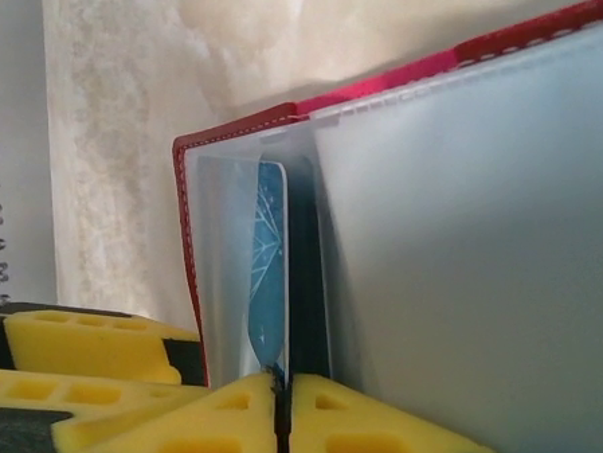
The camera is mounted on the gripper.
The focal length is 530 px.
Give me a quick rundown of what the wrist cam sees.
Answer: Yellow and black gripper fingers are at the bottom of the view, right by a blue card with white line markings. The card is at a clear plastic sleeve with red, stitched edging, which lies on a mottled beige surface.
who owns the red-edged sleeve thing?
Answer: Can't tell who owns it from the photo.
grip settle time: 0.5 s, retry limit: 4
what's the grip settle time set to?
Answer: The grip settle time is 0.5 s.
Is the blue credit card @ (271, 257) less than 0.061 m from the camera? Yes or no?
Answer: No.
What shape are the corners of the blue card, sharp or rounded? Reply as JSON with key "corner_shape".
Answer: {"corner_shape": "rounded"}
